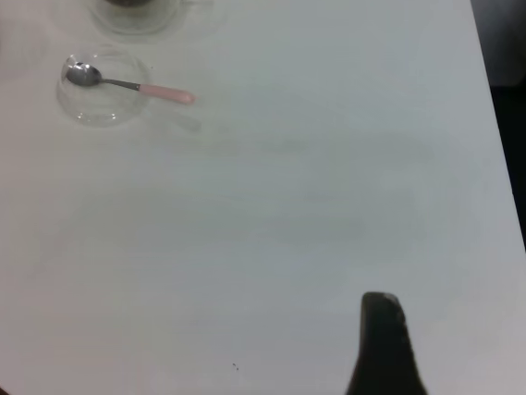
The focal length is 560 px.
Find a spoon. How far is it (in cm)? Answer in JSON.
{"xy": [83, 75], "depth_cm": 55.5}
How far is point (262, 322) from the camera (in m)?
0.46
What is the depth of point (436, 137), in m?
0.55
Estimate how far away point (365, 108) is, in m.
0.56
